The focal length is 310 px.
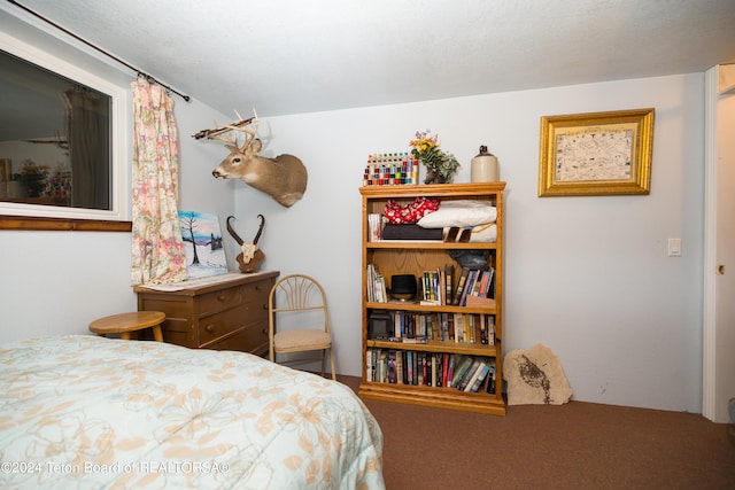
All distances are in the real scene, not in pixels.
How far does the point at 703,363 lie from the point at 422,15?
9.19 feet

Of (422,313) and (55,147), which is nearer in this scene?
(55,147)

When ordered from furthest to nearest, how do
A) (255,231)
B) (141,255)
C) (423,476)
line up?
(255,231)
(141,255)
(423,476)

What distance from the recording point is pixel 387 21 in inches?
60.1

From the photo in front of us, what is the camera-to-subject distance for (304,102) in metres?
2.48

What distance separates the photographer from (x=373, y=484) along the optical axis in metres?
0.83

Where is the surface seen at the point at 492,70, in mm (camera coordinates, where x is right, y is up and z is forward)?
(818, 1146, 2008)

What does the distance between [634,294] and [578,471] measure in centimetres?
129

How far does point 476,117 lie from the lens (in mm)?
2385

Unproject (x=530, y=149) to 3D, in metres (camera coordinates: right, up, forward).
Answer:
(1.22, 0.72, 2.30)

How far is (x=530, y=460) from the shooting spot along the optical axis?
5.44ft

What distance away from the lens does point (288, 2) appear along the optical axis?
4.63ft

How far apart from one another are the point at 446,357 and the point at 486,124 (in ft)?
5.91

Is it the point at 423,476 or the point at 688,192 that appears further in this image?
the point at 688,192

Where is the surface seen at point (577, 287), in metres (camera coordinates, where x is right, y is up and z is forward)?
(1.55, -0.31, 2.26)

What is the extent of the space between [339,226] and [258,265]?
2.79 ft

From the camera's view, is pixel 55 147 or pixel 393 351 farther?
pixel 393 351

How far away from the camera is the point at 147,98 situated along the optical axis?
199 centimetres

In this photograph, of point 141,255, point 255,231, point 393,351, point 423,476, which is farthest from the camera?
point 255,231

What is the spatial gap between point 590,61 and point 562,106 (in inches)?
14.4

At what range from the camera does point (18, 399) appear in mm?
785

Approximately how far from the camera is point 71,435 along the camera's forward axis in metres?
0.66

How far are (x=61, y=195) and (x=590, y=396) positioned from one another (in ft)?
11.9
